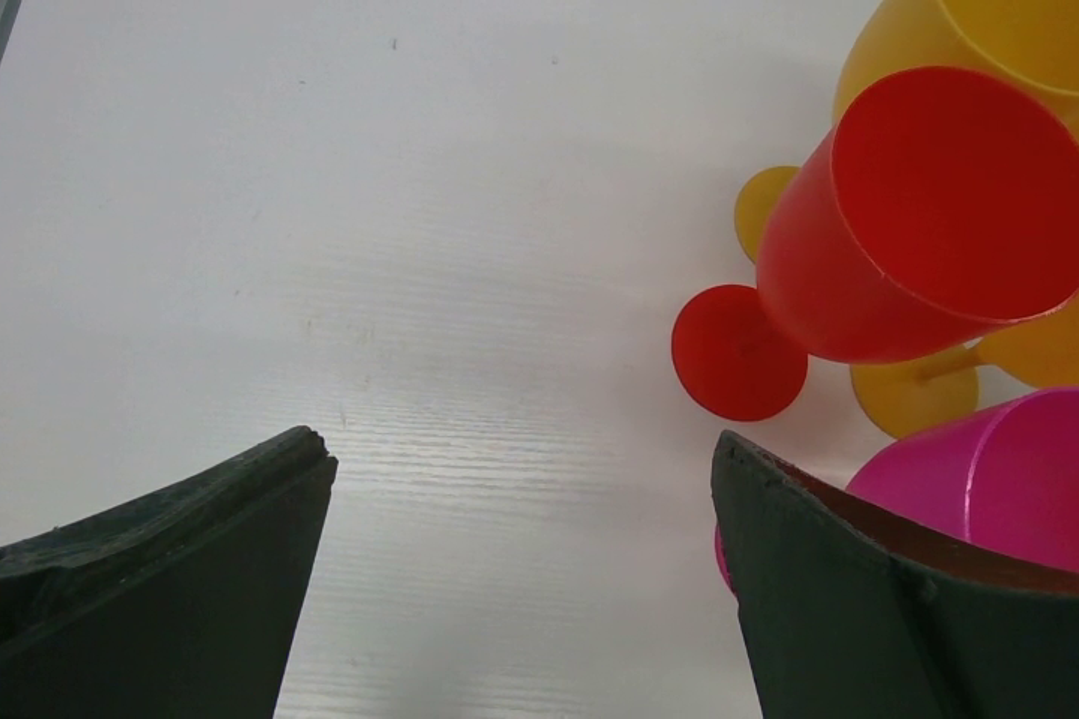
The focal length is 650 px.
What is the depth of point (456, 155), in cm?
35.1
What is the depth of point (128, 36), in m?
0.34
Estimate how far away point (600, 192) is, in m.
0.36
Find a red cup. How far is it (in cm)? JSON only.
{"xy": [932, 238], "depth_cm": 22.0}
